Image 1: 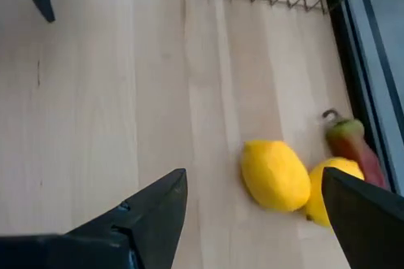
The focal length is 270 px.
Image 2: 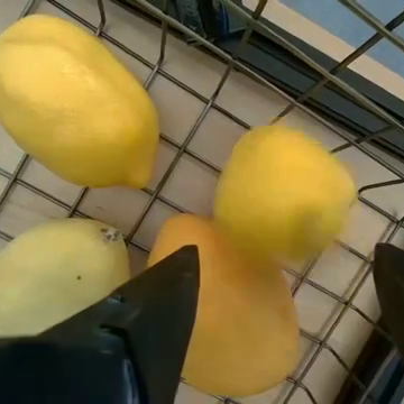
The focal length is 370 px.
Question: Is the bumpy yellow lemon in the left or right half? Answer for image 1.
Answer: right

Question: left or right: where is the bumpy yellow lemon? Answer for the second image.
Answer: left

